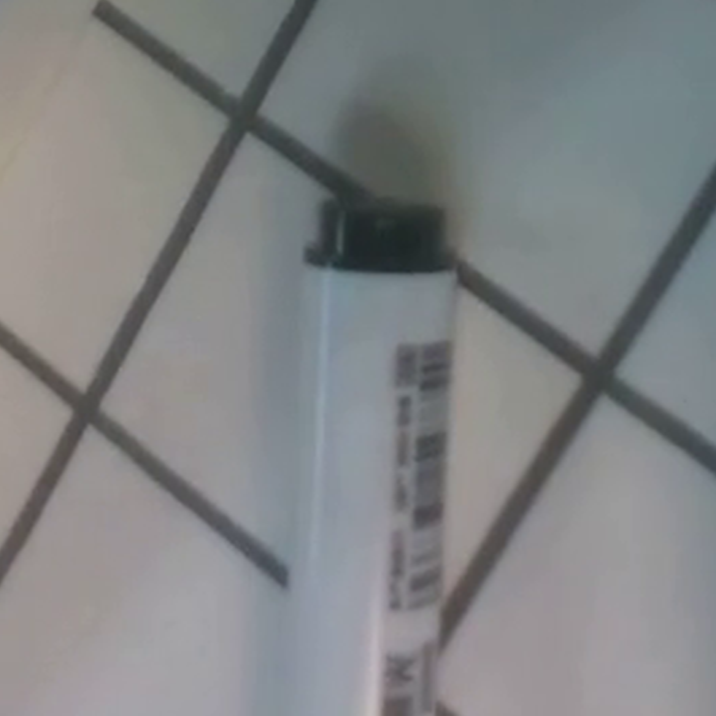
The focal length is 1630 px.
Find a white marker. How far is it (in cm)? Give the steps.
Pixel: (368, 566)
Opposite edges: (307, 474), (445, 479)
Size in pixels = √((445 - 307)² + (479 - 474)²) = 138 px
Actual size ≈ 1.5 cm
Distance from the camera = focal length × actual size / size in pixels = 1630 × 1.5 / 138 = 17.7 cm
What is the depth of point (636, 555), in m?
0.17
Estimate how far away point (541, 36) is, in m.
0.18
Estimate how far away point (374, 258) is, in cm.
16.9
